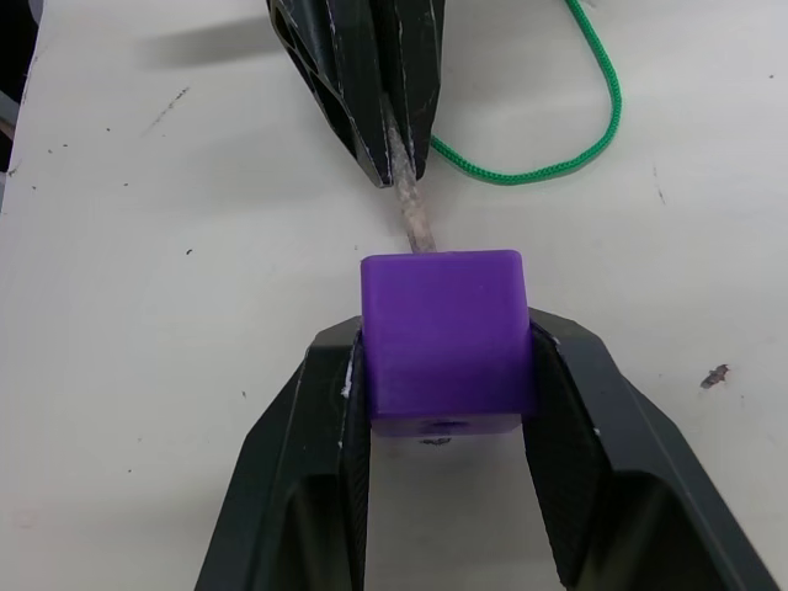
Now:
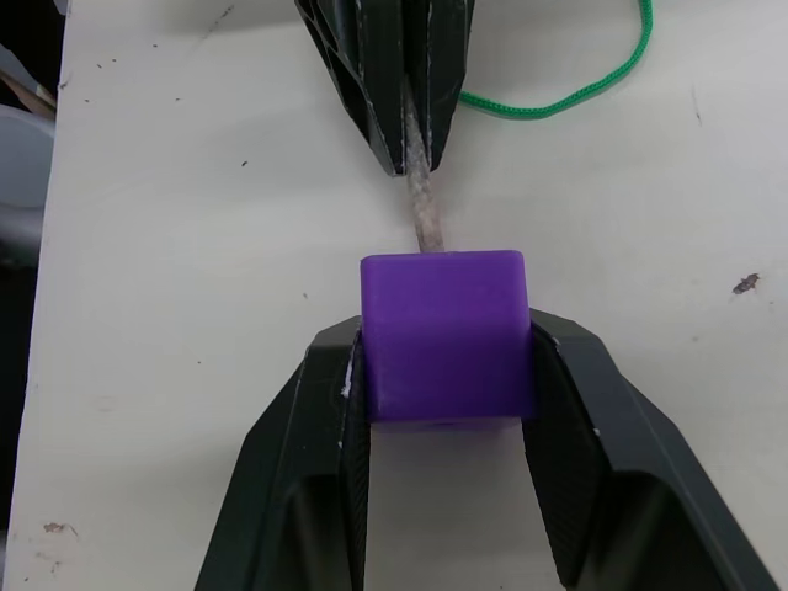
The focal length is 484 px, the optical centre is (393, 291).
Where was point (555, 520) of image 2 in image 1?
on the gripper
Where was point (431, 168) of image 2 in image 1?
moved
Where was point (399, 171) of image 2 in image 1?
moved
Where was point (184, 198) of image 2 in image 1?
[127, 274]
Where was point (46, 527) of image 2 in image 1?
out of view
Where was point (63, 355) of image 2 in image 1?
out of view
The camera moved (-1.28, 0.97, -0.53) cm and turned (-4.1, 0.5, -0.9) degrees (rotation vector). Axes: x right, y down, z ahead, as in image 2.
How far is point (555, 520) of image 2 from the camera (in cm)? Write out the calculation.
Match in image 1: it moves with the camera, so can't triangulate
Depth by eye ~ 7.2 cm
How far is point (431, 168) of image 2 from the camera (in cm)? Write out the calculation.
Match in image 1: it moved, so can't triangulate
Depth by eye ~ 10.0 cm
